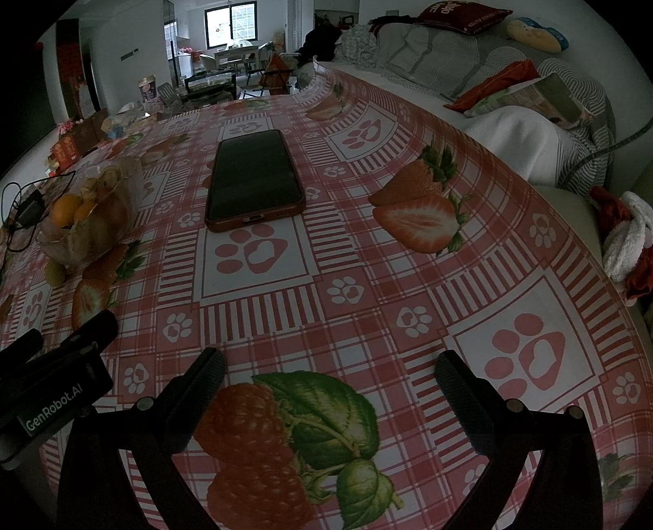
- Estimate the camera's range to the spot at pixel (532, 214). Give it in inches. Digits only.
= 3.7
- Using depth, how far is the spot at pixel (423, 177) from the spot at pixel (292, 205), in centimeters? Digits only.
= 9.8
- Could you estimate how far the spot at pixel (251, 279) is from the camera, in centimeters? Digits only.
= 13.9
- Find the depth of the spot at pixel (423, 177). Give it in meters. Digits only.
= 0.166
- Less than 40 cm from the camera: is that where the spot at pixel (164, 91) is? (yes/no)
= No.
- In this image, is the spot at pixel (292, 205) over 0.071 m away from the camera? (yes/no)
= Yes.
